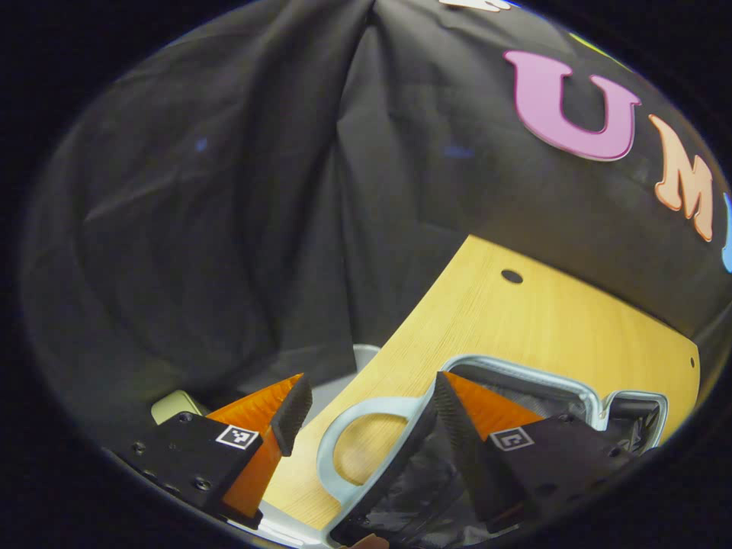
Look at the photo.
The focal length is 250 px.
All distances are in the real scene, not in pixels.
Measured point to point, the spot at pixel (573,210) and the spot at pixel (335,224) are 59.9cm apart.
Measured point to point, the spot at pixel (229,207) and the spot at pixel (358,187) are 34.0cm apart.
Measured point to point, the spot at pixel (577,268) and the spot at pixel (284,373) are 96.1cm apart.
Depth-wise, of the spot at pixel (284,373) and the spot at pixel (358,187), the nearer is the spot at pixel (358,187).
